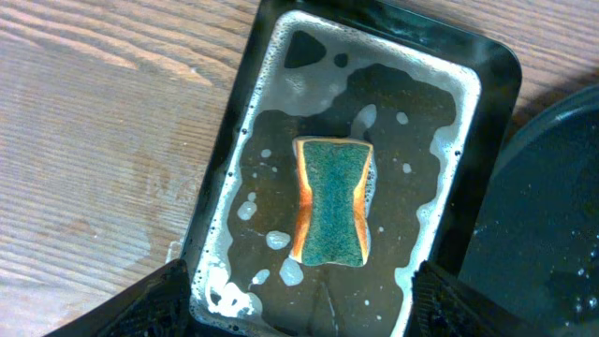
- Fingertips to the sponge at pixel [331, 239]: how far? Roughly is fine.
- approximately 122 mm
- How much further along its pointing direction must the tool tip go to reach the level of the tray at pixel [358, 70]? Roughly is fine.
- approximately 178 mm
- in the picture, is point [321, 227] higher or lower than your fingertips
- higher
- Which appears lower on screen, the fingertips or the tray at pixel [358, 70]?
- the fingertips
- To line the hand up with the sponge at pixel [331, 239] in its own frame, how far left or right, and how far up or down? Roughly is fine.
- right: 21 mm / down: 66 mm
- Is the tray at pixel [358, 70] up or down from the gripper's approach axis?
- up
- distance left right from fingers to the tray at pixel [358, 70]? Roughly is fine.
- right: 45 mm
